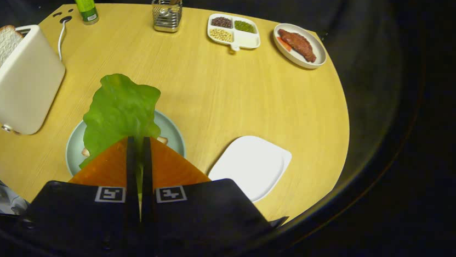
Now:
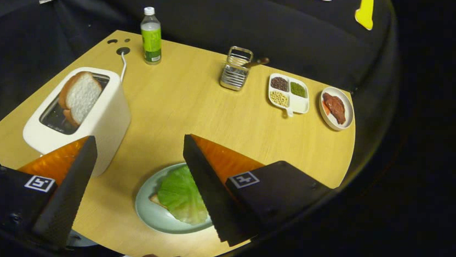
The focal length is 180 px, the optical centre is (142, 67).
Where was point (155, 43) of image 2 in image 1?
[87, 3]
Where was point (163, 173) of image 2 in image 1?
hidden
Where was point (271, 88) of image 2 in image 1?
[211, 26]
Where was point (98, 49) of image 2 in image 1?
[45, 23]
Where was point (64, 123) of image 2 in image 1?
out of view
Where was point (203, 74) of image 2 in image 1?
[138, 24]
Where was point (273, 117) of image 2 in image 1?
[216, 53]
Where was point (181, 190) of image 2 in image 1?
[108, 130]
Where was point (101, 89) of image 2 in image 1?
[23, 38]
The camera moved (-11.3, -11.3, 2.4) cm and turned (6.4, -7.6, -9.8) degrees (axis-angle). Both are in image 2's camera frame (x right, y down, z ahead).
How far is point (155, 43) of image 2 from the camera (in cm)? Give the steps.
Match in image 1: (87, 3)
Lens distortion: too large to triangulate
Depth ≈ 56.8 cm
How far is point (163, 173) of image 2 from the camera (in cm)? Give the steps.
Match in image 1: hidden, so can't triangulate
Depth ≈ 30.4 cm
